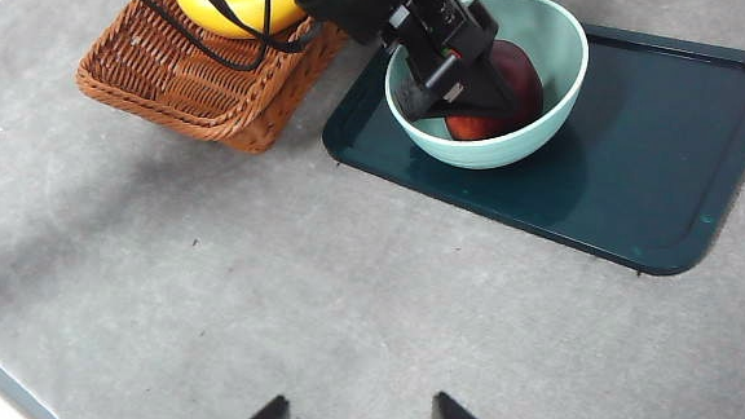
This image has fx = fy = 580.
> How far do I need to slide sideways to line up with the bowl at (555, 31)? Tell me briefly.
Approximately 120 millimetres right.
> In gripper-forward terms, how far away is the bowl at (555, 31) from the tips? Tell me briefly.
Estimated 282 millimetres.
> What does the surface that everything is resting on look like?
It is a flat, mottled grey surface.
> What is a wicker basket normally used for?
Holding or carrying things
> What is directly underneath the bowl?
A dark teal tray
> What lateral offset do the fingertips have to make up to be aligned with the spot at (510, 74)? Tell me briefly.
88 millimetres right, approximately.
